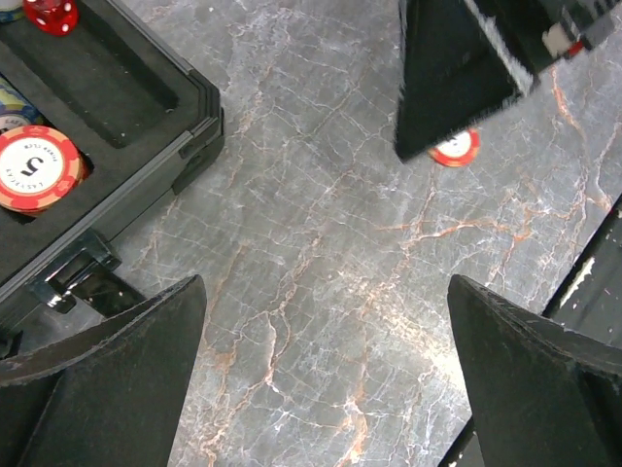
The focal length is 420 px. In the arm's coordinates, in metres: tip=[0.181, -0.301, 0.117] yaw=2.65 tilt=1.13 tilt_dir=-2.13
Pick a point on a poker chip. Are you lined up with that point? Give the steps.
Poker chip: pixel (32, 165)
Going straight down, the gripper lands at: (302, 309)
Gap right in the picture ≈ -0.127 m
Gap up in the picture ≈ 0.058 m
Picture right, in the arm's axes = (cos(yaw), sin(yaw)) = (cos(2.65), sin(2.65)) = (-0.882, 0.472)
Picture up, in the arm's axes = (-sin(yaw), cos(yaw)) = (-0.472, -0.882)
Move = gap right * picture right + gap up * picture up = -0.127 * (-0.882, 0.472) + 0.058 * (-0.472, -0.882) = (0.085, -0.111) m
New position = tip + move = (0.181, -0.301) + (0.085, -0.111) = (0.266, -0.412) m
Distance to move = sqrt(0.085^2 + (-0.111)^2) = 0.140 m
Lined up (within 0.02 m)? 0.140 >= 0.02, so no
